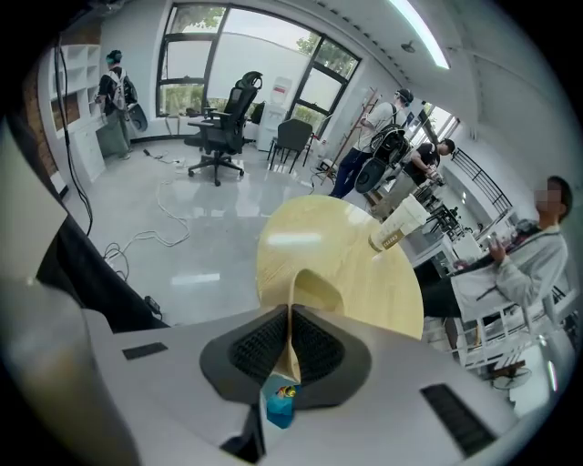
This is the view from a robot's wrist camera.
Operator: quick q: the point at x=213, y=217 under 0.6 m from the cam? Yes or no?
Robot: No.
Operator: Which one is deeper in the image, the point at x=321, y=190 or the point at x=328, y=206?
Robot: point at x=321, y=190
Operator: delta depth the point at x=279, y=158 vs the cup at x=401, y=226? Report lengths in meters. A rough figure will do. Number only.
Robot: 2.0
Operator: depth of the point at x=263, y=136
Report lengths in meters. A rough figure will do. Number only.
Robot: 2.1
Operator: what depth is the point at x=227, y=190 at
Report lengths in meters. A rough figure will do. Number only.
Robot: 1.4
